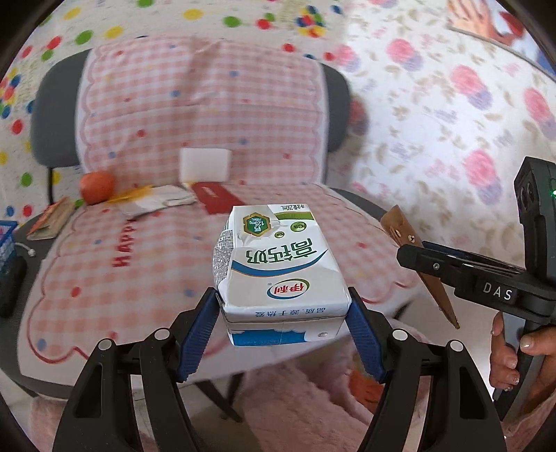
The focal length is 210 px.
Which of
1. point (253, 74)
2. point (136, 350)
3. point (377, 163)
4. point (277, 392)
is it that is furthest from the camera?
point (377, 163)

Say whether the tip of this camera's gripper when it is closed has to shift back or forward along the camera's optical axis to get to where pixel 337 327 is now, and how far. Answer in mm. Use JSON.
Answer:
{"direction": "back", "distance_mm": 24}

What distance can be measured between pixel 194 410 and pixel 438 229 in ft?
2.85

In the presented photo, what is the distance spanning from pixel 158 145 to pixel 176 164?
0.06m

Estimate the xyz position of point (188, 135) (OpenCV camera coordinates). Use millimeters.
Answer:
(-182, -203, 368)

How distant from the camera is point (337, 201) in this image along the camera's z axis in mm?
468

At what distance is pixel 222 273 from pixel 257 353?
0.344ft

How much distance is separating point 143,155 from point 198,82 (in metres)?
0.18

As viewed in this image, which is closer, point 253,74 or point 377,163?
point 253,74

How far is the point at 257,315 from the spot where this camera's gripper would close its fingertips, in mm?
36

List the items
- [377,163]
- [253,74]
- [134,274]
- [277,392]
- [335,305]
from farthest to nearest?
1. [377,163]
2. [253,74]
3. [277,392]
4. [134,274]
5. [335,305]

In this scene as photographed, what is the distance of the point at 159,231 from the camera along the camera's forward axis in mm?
248

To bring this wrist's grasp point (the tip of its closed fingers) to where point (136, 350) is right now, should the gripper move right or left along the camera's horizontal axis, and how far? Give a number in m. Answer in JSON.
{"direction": "left", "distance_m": 0.058}

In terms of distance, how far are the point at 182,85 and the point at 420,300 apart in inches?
35.70

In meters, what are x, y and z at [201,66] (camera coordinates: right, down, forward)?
(-0.158, -0.342, 0.308)

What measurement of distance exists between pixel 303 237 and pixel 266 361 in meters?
0.12

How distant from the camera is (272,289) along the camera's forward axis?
104 millimetres

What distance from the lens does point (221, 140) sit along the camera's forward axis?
0.41m

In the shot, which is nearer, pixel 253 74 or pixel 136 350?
pixel 136 350

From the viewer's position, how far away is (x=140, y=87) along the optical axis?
0.27 m

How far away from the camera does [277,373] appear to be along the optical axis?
311 millimetres

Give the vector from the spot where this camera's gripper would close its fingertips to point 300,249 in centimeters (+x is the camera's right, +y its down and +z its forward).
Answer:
(1.3, -2.7, 0.5)

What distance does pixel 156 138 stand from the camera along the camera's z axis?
1.092 feet

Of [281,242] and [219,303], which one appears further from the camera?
[281,242]

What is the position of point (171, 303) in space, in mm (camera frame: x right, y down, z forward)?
(-98, 60, 170)

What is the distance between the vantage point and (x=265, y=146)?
46.1 cm

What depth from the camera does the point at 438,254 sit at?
0.404ft
